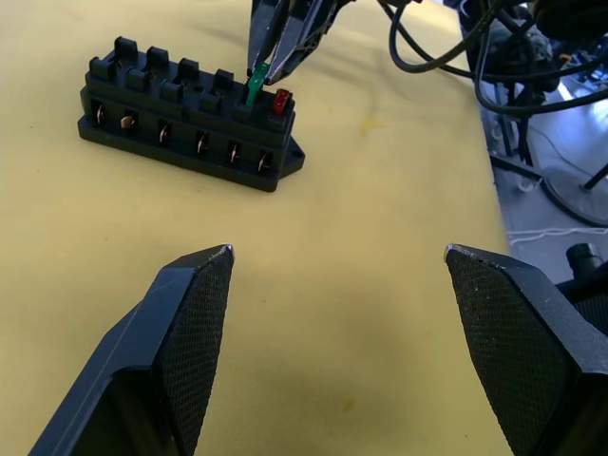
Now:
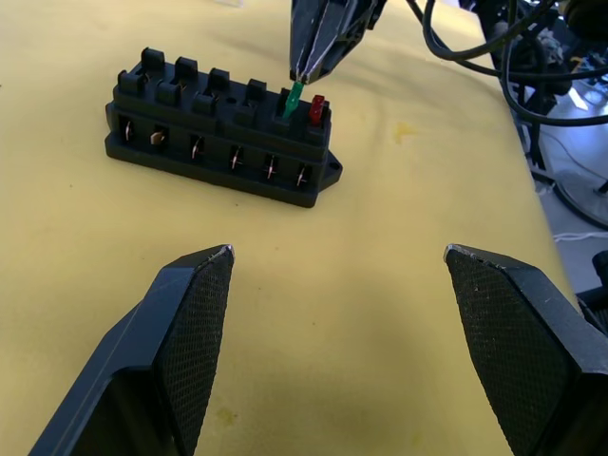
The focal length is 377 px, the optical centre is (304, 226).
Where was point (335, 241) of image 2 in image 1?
[293, 224]
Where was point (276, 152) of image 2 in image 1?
[239, 139]
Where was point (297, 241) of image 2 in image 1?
[257, 223]
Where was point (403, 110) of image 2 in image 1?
[372, 102]
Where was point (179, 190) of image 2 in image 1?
[147, 173]
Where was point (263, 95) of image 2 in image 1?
[230, 85]
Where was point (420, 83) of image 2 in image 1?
[393, 76]
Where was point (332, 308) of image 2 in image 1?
[284, 283]
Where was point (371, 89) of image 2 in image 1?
[344, 82]
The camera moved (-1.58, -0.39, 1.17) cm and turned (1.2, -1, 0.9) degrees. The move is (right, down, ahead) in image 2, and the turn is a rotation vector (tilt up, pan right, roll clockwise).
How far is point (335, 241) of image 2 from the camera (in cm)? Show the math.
Match in image 1: (293, 224)
Lens distortion: small
With the camera's turn undone = (293, 224) rotated by (-1.2, 1, -0.9) degrees = (300, 232)
Disparity in x = 300 - 335 = -35 px
Pixels from centre = 300 - 304 = -4 px
Depth = (focal length × move right - pixels from centre × move ahead) / disparity = (377 × (-1.58) - (-4) × 1.17) / (-35) = (-595.66 - (-4.68)) / (-35) = -590.98 / (-35) = 16.9 cm
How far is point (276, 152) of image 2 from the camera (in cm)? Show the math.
Match in image 1: (239, 139)
Lens distortion: small
With the camera's turn undone = (239, 139) rotated by (-1.2, 1, -0.9) degrees = (245, 148)
Disparity in x = 245 - 276 = -31 px
Pixels from centre = 245 - 304 = -59 px
Depth = (focal length × move right - pixels from centre × move ahead) / disparity = (377 × (-1.58) - (-59) × 1.17) / (-31) = (-595.66 - (-69.03)) / (-31) = -526.63 / (-31) = 17.0 cm
